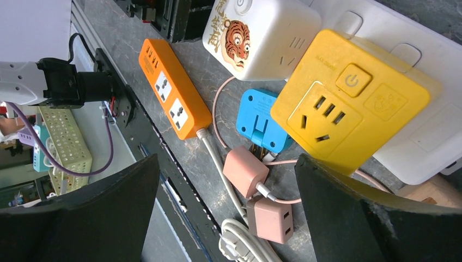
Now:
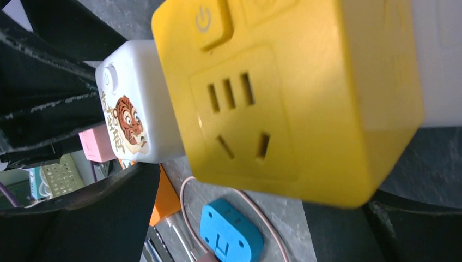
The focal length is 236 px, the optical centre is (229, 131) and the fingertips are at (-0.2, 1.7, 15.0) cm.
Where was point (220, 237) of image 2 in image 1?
[259, 117]
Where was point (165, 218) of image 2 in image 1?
[197, 131]
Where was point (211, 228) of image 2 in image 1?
[250, 112]
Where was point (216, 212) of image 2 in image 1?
[257, 92]
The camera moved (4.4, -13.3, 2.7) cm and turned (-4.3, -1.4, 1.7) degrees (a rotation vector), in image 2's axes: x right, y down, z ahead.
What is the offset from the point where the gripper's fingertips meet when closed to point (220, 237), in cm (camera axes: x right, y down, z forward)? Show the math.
Same point in image 1: (259, 117)
Lens distortion: small
Without the rotation = (259, 117) rotated by (4.3, 1.4, -1.7) degrees = (264, 98)
Disparity in y = 98 - 237 = -139 px
Pixels from centre = 98 - 131 = -33 px
Depth = (focal length * move down - pixels from centre * move ahead) / disparity = (236 * (-13.3) - (-33) * 2.7) / (-139) = (-3138.8 - (-89.1)) / (-139) = -3049.7 / (-139) = 21.9 cm
Right of the camera = (x - centre x) * depth / focal length = (220 - 229) * 21.9 / 236 = -0.8 cm
Down from the camera = (y - centre y) * depth / focal length = (237 - 131) * 21.9 / 236 = 9.8 cm
Offset = (right, down, depth) - fingertips = (-0.8, 9.8, 21.9) - (-0.2, 1.7, 15.0) = (-0.6, 8.1, 6.9) cm
Would closing now pinch that exact spot? no
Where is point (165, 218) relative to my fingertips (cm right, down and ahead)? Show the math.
Same point in image 1: (197, 131)
Lens distortion: small
Without the rotation = (197, 131) rotated by (4.3, 1.4, -1.7) degrees = (203, 114)
Disparity in y = 114 - 218 = -104 px
Pixels from centre = 114 - 131 = -17 px
Depth = (focal length * move down - pixels from centre * move ahead) / disparity = (236 * (-13.3) - (-17) * 2.7) / (-104) = (-3138.8 - (-45.9)) / (-104) = -3092.9 / (-104) = 29.7 cm
Right of the camera = (x - centre x) * depth / focal length = (165 - 229) * 29.7 / 236 = -8.1 cm
Down from the camera = (y - centre y) * depth / focal length = (218 - 131) * 29.7 / 236 = 10.9 cm
Offset = (right, down, depth) - fingertips = (-8.1, 10.9, 29.7) - (-0.2, 1.7, 15.0) = (-7.9, 9.2, 14.7) cm
Would closing now pinch that exact spot? no
